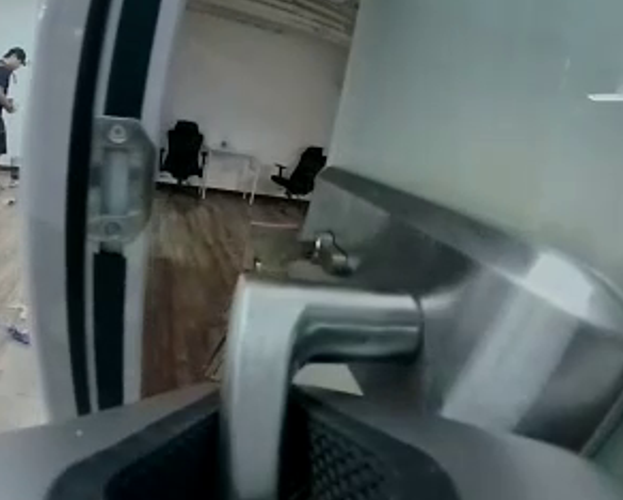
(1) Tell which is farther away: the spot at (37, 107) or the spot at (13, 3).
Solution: spot at (13, 3)
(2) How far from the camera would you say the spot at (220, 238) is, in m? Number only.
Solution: 3.14
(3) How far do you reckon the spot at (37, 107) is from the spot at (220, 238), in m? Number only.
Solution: 3.12
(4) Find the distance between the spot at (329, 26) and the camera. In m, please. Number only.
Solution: 4.12
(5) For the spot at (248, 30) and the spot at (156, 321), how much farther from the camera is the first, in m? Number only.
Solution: 2.50
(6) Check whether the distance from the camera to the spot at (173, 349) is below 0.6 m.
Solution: no
